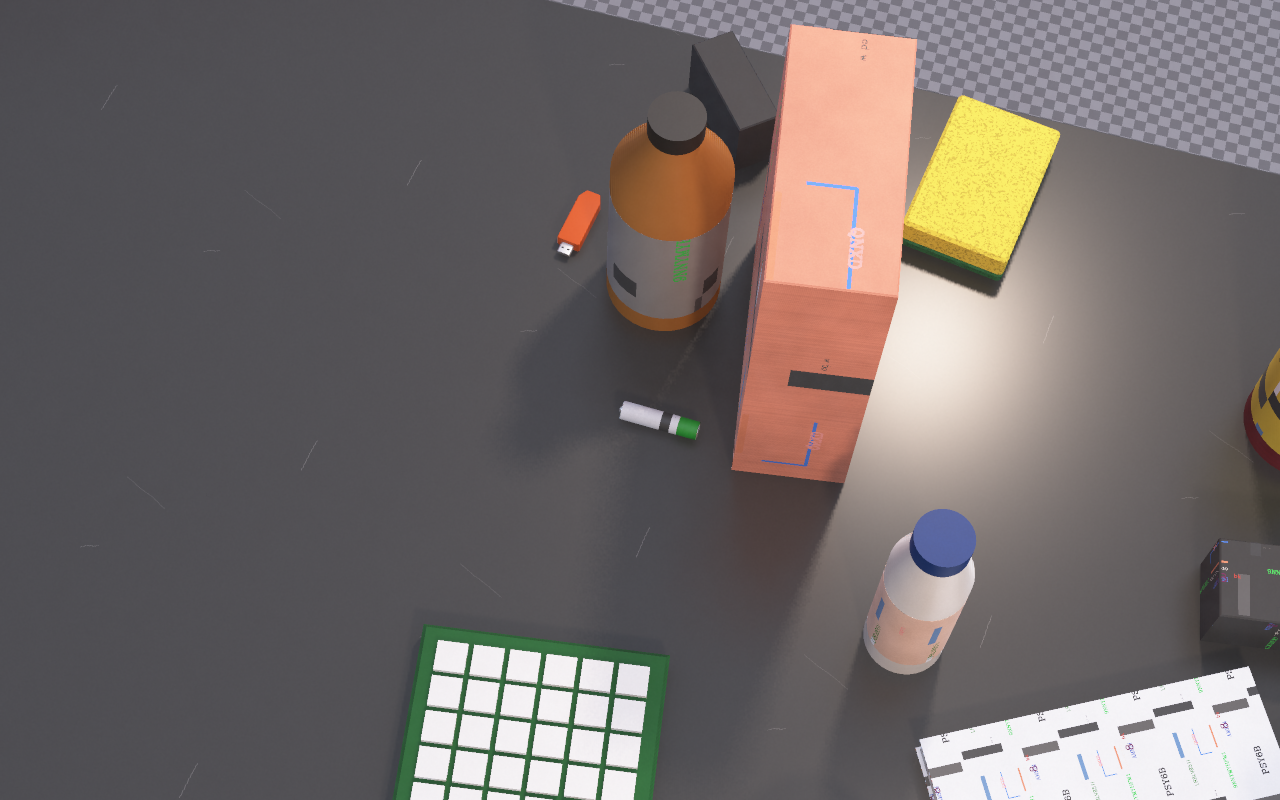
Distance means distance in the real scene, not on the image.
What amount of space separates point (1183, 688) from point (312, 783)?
45.3 cm

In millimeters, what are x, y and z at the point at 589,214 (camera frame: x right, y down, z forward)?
(-29, -107, 1234)

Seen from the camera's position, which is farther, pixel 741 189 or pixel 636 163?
pixel 741 189

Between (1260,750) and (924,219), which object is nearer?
(1260,750)

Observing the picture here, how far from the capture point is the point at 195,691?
1.11 metres

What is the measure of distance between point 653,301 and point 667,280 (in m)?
0.03

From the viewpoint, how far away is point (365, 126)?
4.152ft

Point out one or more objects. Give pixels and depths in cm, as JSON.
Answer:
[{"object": "plug", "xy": [578, 223], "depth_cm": 123.1}]

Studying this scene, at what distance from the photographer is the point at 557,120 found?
4.172 feet

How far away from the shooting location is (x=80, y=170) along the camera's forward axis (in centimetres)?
124.6

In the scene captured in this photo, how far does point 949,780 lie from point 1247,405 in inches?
11.24

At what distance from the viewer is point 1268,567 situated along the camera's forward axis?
1117 millimetres

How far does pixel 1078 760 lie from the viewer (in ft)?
3.58

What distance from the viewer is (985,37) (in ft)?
7.29

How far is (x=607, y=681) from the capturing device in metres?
1.10

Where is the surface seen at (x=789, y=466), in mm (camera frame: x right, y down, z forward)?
(81, 36, 1161)

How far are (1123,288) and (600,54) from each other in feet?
1.12

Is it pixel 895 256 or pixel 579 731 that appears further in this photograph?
pixel 579 731
